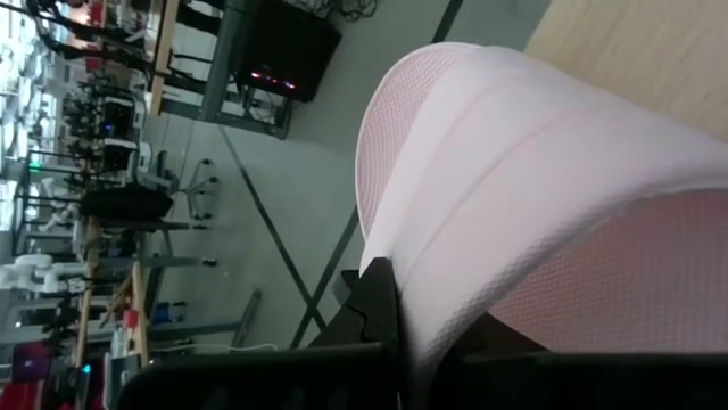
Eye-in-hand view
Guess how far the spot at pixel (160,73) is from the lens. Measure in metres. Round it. 1.93 metres.
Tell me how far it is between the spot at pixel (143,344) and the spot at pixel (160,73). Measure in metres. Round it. 1.50 metres.
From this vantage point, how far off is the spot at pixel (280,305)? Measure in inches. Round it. 94 inches.
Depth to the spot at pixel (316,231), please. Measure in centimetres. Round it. 213 centimetres.
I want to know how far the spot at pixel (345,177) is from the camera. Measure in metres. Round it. 1.95 metres.
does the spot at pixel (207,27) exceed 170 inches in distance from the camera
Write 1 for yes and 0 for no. 0
